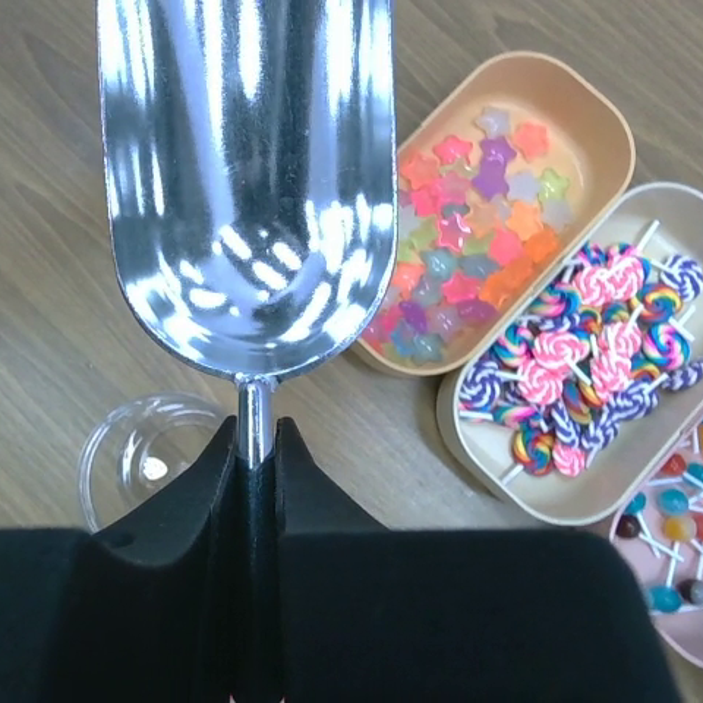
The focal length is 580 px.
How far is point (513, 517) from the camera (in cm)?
32.1
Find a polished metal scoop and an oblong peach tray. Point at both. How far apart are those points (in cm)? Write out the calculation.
Polished metal scoop: pixel (248, 120), depth ≈ 10.4 cm
Oblong peach tray: pixel (529, 84), depth ≈ 32.6 cm
Offset in the image plane ≈ 18.5 cm
Depth offset = 32.6 - 10.4 = 22.2 cm
Straight-line distance = sqrt(offset in the image plane^2 + depth offset^2) = sqrt(18.5^2 + 22.2^2) = 28.9 cm
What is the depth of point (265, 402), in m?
0.12
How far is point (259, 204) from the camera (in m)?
0.11
